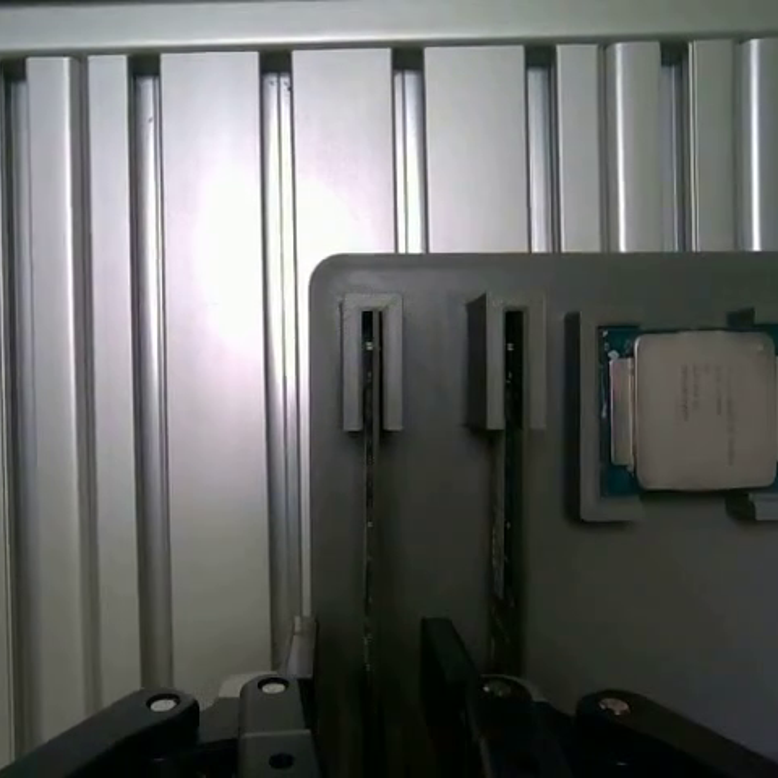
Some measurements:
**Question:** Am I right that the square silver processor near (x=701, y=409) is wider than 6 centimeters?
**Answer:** no

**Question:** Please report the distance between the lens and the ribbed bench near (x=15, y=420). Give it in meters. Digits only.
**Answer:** 0.193

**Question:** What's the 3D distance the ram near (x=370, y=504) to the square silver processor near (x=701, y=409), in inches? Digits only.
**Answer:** 3.6

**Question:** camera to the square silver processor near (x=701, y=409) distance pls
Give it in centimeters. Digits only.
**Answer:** 16.8

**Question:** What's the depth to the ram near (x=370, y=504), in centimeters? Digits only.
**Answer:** 17.8

